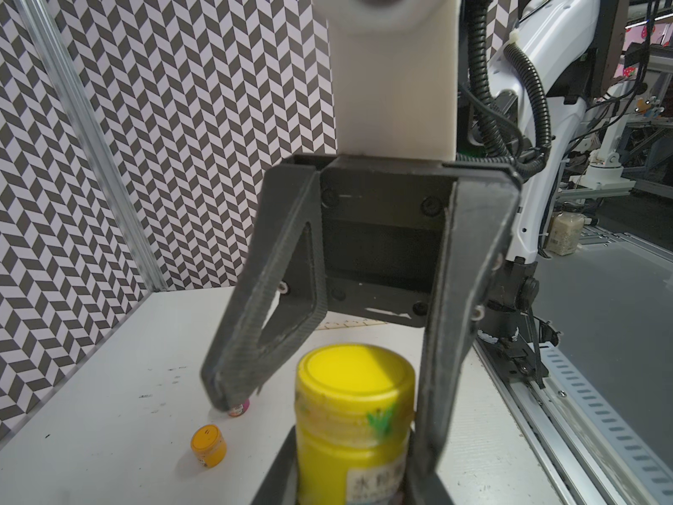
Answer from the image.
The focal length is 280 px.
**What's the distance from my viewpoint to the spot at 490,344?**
45.7 cm

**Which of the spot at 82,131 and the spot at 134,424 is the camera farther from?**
the spot at 82,131

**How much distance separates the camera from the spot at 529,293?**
38.8 cm

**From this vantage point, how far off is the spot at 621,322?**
48.5 cm

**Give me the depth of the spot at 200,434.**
33.8 cm

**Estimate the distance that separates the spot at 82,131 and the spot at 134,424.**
54.5 cm

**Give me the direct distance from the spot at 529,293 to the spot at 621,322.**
25.8 cm

